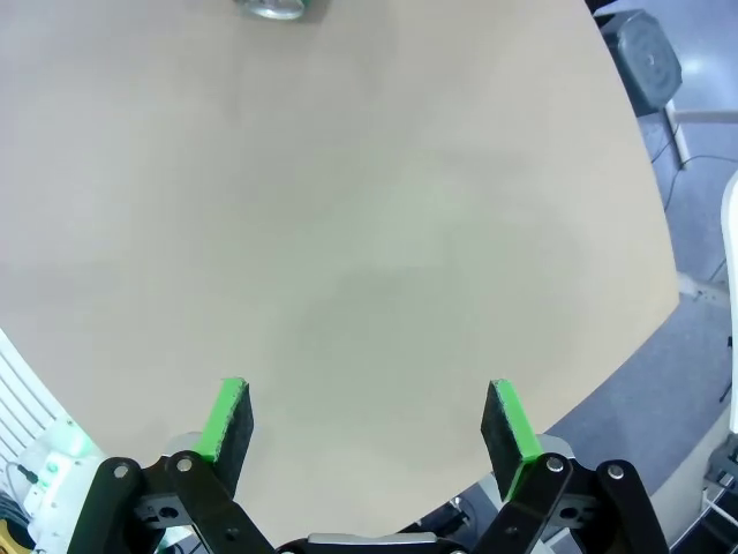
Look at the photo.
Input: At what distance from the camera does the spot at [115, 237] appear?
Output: 10.1 inches.
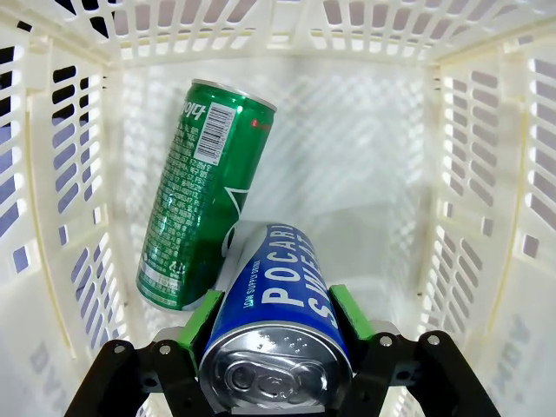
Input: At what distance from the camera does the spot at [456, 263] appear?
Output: 7.3 inches.
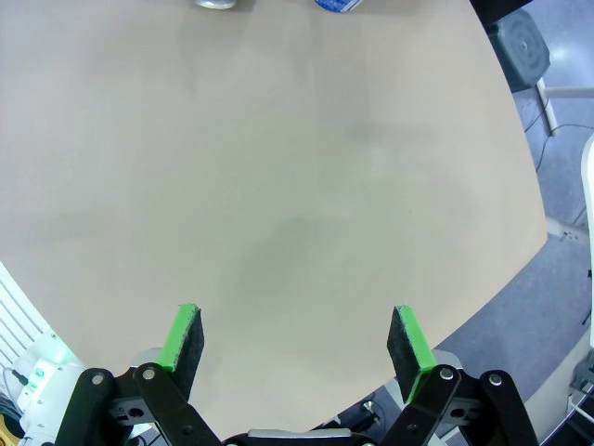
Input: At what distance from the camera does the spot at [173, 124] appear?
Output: 10.4 inches.
